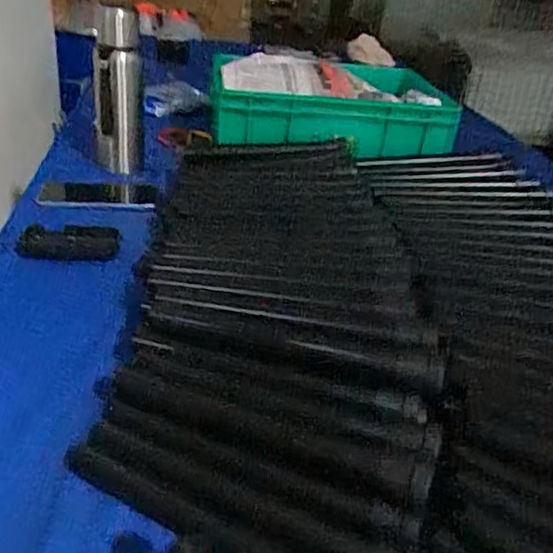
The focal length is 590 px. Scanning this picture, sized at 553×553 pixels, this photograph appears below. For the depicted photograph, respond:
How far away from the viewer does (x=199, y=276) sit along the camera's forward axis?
552 mm

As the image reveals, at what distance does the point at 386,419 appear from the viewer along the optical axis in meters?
0.437

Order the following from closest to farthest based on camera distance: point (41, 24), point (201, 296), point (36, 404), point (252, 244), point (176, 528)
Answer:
point (176, 528) → point (36, 404) → point (201, 296) → point (252, 244) → point (41, 24)

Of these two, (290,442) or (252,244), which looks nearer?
(290,442)

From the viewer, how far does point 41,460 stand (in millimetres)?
439

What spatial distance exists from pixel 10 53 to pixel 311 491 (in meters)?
1.090

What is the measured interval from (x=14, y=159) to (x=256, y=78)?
54.1cm

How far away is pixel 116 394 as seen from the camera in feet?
1.555

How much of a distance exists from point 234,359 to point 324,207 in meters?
0.472

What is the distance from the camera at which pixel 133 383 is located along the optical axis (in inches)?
18.91

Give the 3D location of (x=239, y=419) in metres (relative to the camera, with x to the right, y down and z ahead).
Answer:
(-0.028, 0.108, 0.446)

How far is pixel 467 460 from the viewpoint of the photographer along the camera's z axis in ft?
1.352

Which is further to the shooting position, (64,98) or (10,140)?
(64,98)

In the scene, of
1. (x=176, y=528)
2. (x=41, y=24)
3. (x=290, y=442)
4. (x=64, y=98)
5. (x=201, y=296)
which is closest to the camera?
(x=176, y=528)

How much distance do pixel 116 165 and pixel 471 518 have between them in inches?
28.78

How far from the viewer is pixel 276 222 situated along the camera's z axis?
953mm

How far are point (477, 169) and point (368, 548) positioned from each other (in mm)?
650

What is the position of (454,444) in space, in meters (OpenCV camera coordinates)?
(0.127, 0.119, 0.420)

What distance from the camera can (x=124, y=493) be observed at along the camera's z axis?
410 mm

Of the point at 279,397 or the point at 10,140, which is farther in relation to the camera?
the point at 10,140

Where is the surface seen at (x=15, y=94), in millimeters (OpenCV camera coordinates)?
(-525, -365, 1187)

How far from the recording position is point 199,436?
17.33 inches

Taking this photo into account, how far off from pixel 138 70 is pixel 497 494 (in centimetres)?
78.3
